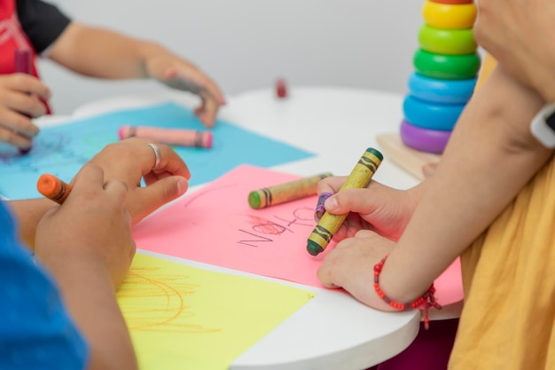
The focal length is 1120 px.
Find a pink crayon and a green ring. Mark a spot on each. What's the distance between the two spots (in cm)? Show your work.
Pink crayon: at (168, 136), depth ≈ 115.7 cm
Green ring: at (446, 65), depth ≈ 111.3 cm
Difference across the image ≈ 29.0 cm
Depth difference = 115.7 - 111.3 = 4.4 cm
Distance = sqrt(difference across the image^2 + depth difference^2) = sqrt(29.0^2 + 4.4^2) = 29.3 cm
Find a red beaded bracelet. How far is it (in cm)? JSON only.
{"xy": [413, 304], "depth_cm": 85.7}
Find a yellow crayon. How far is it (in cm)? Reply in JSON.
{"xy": [350, 183], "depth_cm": 94.9}
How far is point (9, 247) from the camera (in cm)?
69.7
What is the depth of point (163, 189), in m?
0.97
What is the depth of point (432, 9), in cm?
111.6
